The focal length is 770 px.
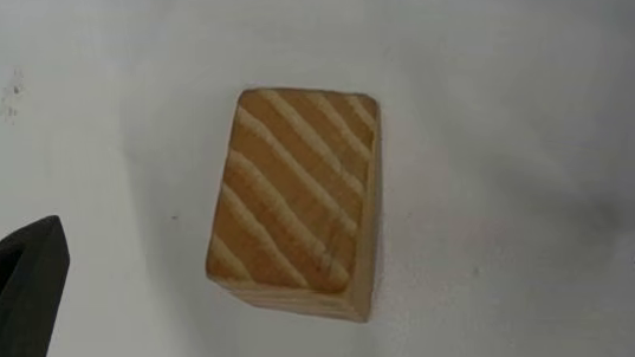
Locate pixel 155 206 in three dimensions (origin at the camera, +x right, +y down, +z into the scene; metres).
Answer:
(-0.032, 0.006, 0.152)

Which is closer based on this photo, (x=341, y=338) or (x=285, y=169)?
(x=285, y=169)

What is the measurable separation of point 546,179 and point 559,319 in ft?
0.096

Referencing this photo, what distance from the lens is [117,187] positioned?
0.499ft

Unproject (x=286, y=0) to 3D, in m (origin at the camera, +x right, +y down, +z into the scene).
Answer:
(-0.005, -0.028, 0.127)

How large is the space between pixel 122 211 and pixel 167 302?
2.3cm

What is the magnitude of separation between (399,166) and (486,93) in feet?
0.065

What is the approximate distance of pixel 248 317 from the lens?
0.158m

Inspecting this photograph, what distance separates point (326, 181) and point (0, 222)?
7.9cm

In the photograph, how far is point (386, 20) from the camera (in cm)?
12.5

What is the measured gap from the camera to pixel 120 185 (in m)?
0.151

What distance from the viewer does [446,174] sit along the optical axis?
13.4 centimetres

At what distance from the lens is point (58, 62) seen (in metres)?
0.143

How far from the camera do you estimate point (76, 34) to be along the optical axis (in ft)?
0.457

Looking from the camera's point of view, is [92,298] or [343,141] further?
[92,298]

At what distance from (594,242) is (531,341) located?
0.079 ft

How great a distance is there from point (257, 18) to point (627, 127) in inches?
2.44

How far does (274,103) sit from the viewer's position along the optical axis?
5.23 inches

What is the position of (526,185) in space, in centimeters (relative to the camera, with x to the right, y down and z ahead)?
(3.5, 0.1, 13.1)

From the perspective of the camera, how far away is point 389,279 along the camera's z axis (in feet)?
0.479
